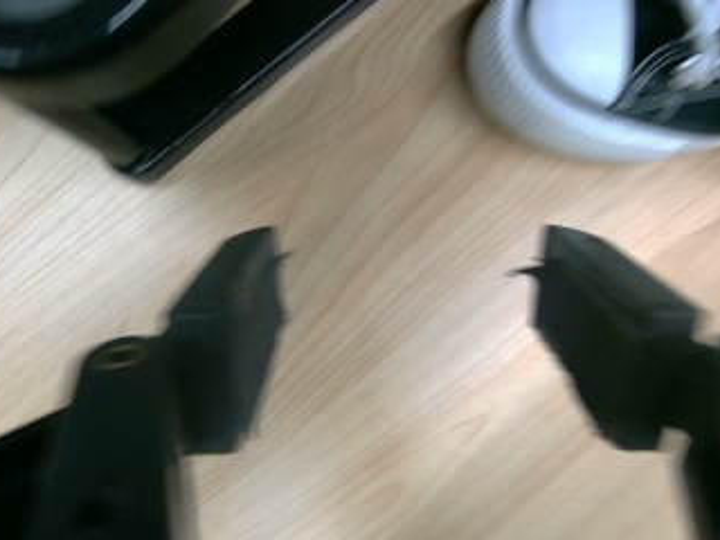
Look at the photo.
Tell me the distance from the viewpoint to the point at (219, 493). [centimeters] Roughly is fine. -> Around 21 centimeters.
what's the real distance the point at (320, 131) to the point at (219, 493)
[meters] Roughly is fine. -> The distance is about 0.16 meters.
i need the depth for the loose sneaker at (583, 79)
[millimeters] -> I'd estimate 176 millimeters.
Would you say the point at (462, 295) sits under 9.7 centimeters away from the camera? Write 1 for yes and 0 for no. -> 0
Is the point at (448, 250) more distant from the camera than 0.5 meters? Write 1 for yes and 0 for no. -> 0
